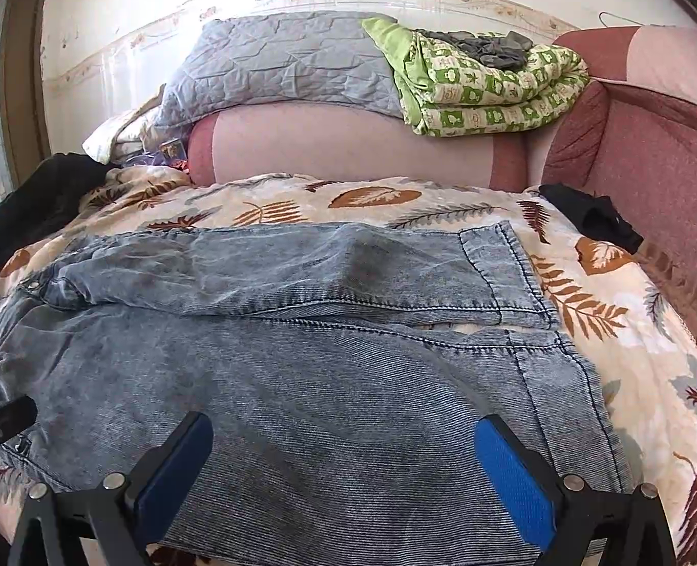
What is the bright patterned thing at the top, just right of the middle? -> It is a folded green and white blanket or cover.
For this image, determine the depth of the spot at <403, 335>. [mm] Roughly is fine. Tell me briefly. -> 226 mm or so.
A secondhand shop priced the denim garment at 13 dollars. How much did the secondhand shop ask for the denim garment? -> The shop asked 13 dollars for it.
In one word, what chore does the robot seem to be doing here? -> Folding
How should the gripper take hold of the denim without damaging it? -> Pinch an edge gently
